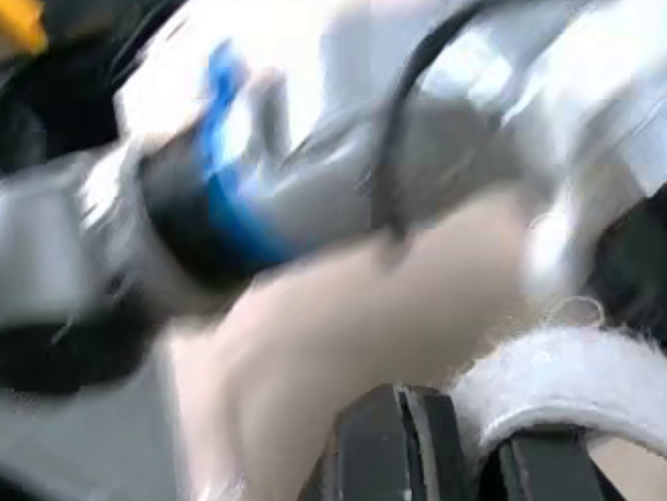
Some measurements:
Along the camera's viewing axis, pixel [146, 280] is 0.283 m out.
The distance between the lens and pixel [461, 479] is 0.068 m.
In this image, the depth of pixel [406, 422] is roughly 0.073 m.
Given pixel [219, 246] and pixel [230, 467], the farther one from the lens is pixel [230, 467].
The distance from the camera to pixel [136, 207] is 0.276 m.
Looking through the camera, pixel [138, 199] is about 0.276 m away.
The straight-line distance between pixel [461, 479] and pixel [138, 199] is 0.225 m.
